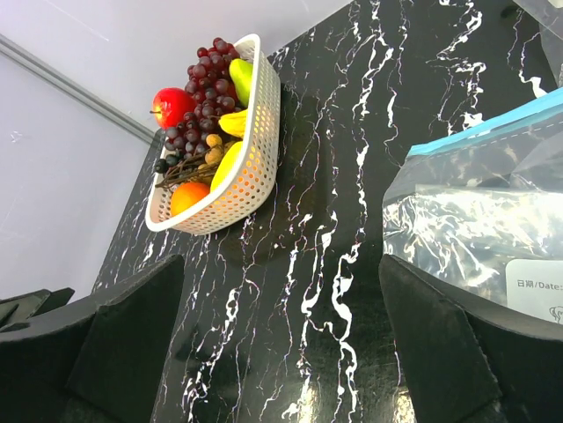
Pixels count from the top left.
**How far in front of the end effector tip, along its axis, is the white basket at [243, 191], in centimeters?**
23.5 cm

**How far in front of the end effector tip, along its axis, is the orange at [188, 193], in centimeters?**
28.0 cm

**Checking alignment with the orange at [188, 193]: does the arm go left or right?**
left

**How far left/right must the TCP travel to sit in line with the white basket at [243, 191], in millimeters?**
52 mm left

